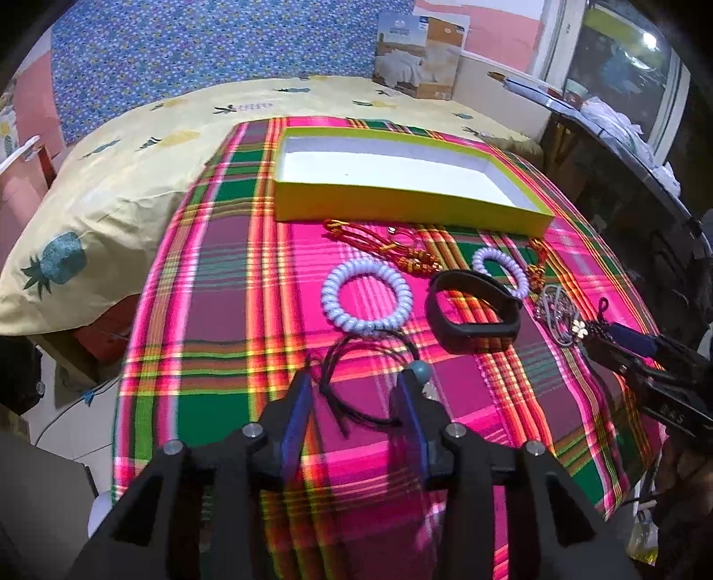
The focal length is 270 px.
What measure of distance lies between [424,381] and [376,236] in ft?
0.343

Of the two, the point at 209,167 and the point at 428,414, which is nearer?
the point at 428,414

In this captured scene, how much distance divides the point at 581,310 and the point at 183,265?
335mm

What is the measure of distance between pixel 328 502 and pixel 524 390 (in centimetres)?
12.7

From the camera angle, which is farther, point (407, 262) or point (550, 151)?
point (550, 151)

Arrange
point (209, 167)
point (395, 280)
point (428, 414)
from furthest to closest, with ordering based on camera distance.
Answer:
1. point (209, 167)
2. point (395, 280)
3. point (428, 414)

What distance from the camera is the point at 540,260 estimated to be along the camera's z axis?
215 millimetres

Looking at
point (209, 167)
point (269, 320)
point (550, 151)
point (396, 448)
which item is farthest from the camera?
point (550, 151)

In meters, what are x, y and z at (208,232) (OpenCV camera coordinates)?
(-0.108, -0.055, 0.180)

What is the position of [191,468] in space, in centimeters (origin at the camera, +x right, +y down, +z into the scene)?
(-4.7, 4.7, 5.9)

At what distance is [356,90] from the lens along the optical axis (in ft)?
3.323

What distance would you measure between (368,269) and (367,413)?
0.292 feet

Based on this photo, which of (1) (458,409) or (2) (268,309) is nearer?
(1) (458,409)

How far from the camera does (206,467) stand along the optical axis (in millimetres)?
60

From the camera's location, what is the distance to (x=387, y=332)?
0.149 meters

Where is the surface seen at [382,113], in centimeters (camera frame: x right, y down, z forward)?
(9.6, -62.6, 73.0)

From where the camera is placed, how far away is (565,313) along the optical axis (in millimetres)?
172

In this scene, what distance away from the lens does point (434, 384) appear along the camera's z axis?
13.6cm

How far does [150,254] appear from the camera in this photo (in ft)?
1.249

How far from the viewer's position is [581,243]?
0.909 ft

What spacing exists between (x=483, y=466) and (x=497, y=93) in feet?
5.461

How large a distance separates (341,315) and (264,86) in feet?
4.339

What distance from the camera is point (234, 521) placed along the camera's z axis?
1.66 inches
